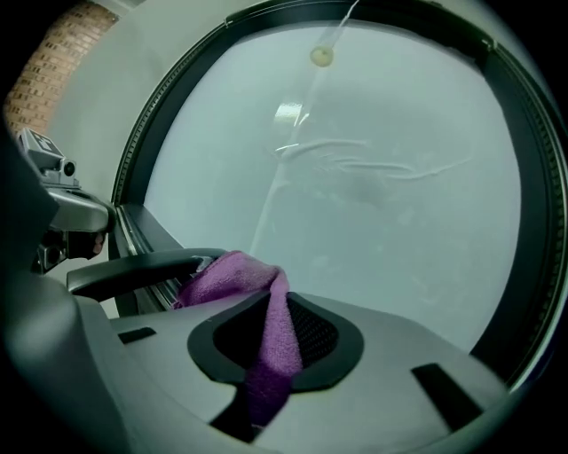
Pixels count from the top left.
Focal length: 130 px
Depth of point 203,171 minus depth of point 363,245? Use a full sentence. The difference in camera distance, point 203,171 minus point 363,245, is 7.1 cm.
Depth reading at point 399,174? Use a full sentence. Point 399,174 sits 10.2 cm from the camera.
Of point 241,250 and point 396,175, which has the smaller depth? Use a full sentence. Of point 241,250 and point 396,175, nearest the camera position is point 396,175.
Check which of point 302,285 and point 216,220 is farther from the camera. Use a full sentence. Given point 302,285 and point 216,220, the farther one from the lens is point 216,220.
